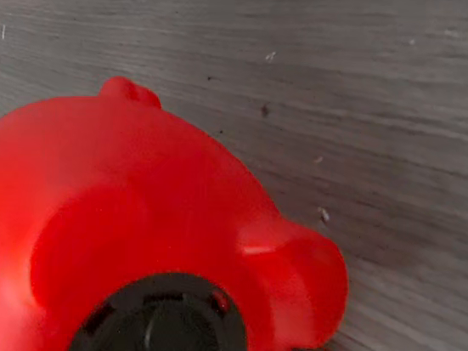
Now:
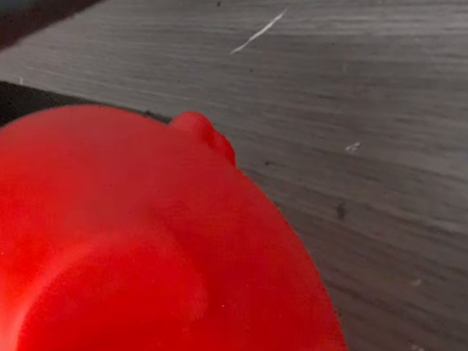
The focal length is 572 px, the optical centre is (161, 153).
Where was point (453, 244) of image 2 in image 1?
[342, 126]
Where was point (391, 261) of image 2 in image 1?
[302, 146]
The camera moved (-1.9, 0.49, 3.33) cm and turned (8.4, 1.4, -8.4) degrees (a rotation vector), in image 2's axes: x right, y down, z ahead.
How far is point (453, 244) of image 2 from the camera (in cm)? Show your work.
Match in image 1: (342, 126)
Lens distortion: small, but non-square pixels can throw off triangulation
Depth: about 12.6 cm
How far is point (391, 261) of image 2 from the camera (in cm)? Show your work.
Match in image 1: (302, 146)
Lens distortion: small, but non-square pixels can throw off triangulation
Depth: about 13.6 cm
